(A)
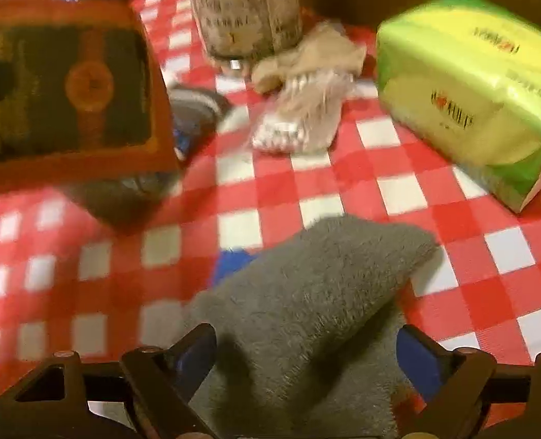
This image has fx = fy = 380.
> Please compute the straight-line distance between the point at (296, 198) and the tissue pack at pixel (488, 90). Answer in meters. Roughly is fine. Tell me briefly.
About 0.14 meters.
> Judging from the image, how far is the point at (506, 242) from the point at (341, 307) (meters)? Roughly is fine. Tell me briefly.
0.12 meters
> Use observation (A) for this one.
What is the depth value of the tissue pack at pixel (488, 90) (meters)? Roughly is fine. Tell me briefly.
Its depth is about 0.17 meters.
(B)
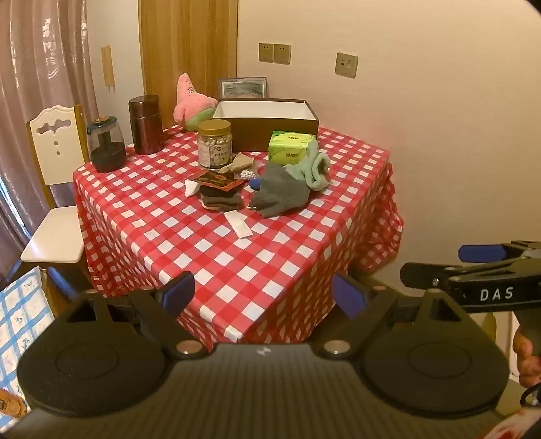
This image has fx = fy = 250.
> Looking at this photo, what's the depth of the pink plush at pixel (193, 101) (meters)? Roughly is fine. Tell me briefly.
Roughly 0.87 meters.
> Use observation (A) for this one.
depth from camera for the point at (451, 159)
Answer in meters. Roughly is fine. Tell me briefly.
Looks like 0.24 meters.
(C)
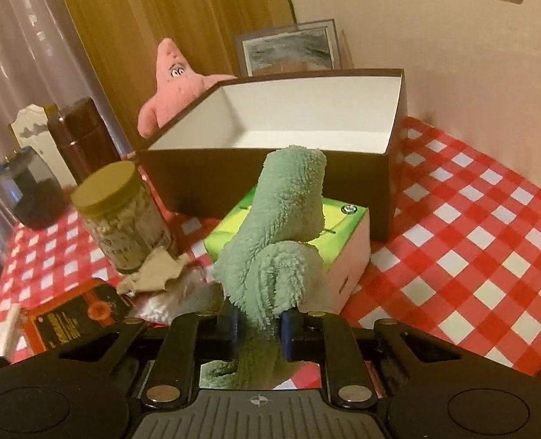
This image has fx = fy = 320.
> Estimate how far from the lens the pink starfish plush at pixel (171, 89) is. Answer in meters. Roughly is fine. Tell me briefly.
About 0.60 meters from the camera.
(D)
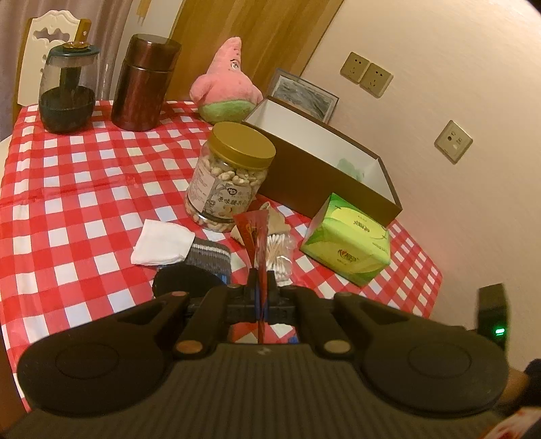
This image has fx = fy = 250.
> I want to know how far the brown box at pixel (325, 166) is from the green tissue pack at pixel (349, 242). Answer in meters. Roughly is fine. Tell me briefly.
Around 0.14 meters.
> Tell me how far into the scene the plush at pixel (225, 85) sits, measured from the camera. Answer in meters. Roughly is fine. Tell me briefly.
Looks like 0.54 meters.
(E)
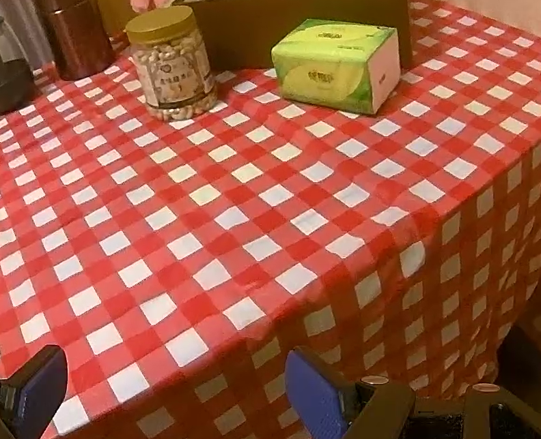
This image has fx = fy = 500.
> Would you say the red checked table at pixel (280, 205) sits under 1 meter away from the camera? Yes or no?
yes
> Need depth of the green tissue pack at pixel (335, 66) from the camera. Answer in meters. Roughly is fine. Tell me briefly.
Close to 0.58 meters.
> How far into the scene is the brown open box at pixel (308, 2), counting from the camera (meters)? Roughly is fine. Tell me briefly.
About 0.64 meters from the camera.
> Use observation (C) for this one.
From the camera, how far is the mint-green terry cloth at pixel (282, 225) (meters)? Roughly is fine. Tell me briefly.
The depth is 0.12 meters.
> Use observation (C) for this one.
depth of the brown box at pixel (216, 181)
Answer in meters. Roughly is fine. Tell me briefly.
Around 0.40 meters.
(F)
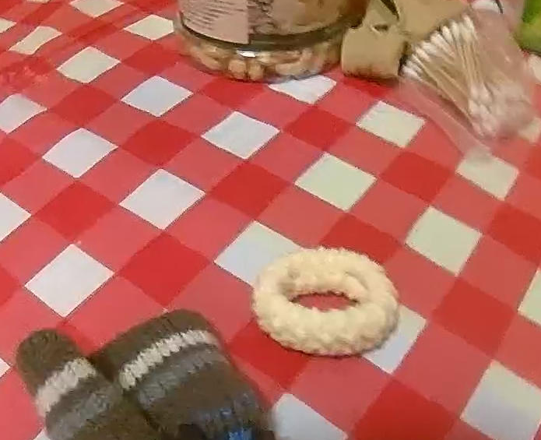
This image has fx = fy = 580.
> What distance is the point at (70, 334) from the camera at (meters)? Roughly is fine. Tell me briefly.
It's roughly 0.20 meters from the lens.
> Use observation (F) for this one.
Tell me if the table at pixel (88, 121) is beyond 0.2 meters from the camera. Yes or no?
yes
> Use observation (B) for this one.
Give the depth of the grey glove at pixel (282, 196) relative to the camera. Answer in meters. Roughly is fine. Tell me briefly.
0.57 meters, roughly.
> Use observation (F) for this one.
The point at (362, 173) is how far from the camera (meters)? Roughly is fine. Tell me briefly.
It's 0.26 meters away.
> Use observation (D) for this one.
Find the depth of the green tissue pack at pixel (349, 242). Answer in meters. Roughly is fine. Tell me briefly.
About 0.37 meters from the camera.
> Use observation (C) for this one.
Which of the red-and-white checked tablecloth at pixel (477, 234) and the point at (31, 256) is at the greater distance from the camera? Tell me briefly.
The point at (31, 256), I'd say.
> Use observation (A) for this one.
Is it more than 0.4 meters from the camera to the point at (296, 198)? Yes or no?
no
